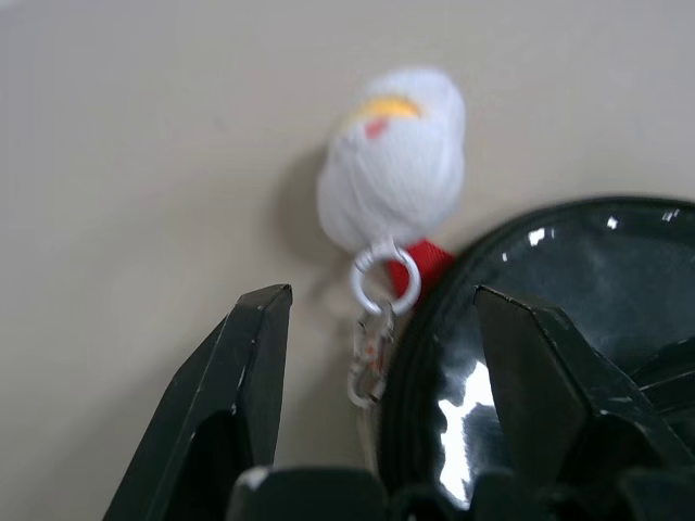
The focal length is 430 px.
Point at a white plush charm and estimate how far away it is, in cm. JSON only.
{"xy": [392, 176], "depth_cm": 12.3}
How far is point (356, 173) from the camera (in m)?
0.127
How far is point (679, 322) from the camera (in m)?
0.139
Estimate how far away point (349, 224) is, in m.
0.135
